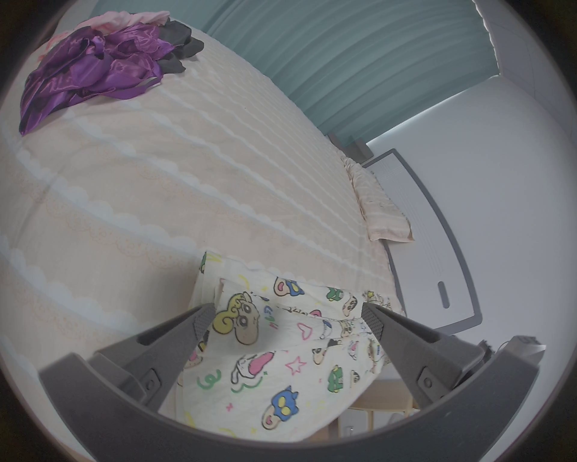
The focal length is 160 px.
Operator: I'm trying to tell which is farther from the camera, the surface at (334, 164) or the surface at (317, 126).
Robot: surface at (317, 126)
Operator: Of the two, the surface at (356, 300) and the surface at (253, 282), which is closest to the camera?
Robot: surface at (253, 282)
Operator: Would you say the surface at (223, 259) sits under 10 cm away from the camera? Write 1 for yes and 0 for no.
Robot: 0
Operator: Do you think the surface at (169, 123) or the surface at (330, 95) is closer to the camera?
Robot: surface at (169, 123)
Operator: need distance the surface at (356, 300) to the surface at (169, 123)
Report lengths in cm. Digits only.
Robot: 45.9
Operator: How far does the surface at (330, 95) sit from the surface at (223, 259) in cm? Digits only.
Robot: 156.5
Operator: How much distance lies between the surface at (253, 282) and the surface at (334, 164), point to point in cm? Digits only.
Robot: 83.7
